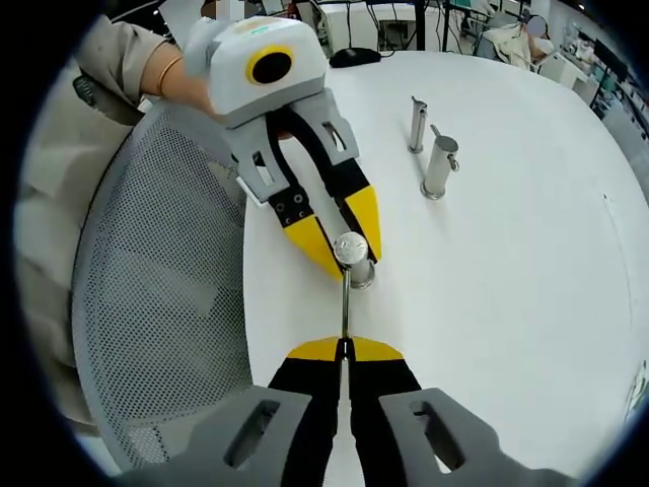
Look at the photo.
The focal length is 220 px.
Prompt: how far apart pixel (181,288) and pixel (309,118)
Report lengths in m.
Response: 0.203 m

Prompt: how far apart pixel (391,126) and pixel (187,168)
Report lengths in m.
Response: 0.255 m

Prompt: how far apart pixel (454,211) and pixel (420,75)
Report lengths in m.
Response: 0.303 m

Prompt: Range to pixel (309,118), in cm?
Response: 12.8 cm

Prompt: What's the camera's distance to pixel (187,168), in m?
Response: 0.191 m

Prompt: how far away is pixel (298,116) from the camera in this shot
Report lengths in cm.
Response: 12.8 cm

